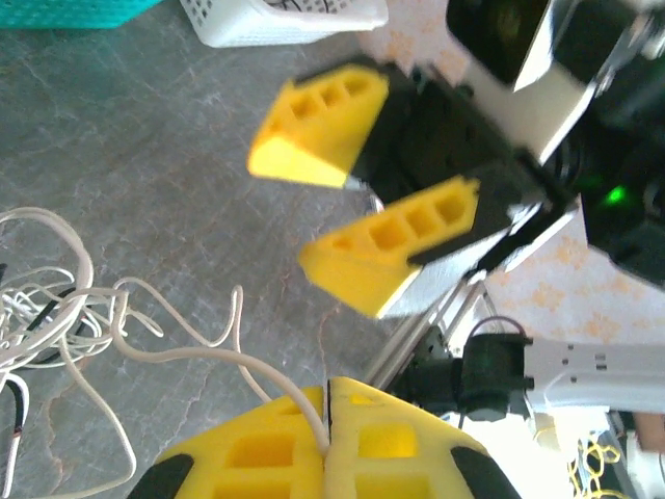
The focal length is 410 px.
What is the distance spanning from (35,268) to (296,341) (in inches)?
8.86

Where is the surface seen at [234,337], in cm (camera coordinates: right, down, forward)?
(-7.7, 7.2, 33.9)

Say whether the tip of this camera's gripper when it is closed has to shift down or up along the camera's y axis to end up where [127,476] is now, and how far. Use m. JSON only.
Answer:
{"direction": "down", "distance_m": 0.113}

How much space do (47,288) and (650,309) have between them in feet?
2.53

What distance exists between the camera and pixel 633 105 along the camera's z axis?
17.9 cm

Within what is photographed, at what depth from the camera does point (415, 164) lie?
19.0 cm

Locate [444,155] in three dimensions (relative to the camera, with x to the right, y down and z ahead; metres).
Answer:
(0.050, -0.041, 0.174)

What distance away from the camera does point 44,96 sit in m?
0.29

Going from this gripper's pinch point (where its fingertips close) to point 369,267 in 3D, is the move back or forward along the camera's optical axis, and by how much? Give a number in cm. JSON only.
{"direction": "forward", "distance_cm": 3.7}

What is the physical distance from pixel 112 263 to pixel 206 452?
0.886 feet

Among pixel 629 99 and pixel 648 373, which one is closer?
pixel 629 99

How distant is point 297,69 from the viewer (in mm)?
515

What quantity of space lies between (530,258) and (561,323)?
129 mm

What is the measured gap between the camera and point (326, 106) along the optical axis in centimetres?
16.2

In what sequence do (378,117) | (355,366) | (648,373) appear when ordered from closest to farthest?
(378,117) < (648,373) < (355,366)

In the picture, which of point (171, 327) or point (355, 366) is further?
point (355, 366)

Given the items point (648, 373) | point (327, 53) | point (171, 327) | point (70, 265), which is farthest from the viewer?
point (327, 53)

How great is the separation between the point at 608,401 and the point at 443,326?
0.857ft

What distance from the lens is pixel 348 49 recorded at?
0.62 metres

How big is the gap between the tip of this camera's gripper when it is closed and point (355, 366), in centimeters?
37.3

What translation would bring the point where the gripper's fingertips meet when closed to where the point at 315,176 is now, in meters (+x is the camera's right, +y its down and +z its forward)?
(-0.007, -0.069, 0.093)

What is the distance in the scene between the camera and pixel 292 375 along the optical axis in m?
0.39

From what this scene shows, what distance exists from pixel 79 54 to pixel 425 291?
1.076ft

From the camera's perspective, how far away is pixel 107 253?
0.29 m

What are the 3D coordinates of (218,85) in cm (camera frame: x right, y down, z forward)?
(-11.0, -16.7, 41.2)

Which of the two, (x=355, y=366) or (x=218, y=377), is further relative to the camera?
(x=355, y=366)

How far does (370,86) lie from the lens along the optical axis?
164mm
